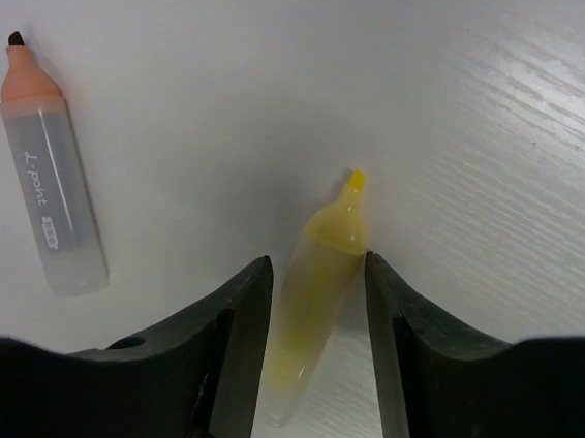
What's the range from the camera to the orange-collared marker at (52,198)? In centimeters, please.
16.5 cm, roughly.

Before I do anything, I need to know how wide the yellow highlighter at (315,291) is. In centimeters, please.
Looks like 2.4 cm.

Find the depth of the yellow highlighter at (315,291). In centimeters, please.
About 14.9 cm from the camera.

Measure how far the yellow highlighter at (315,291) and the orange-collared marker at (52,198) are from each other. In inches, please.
Looks like 4.5 in.

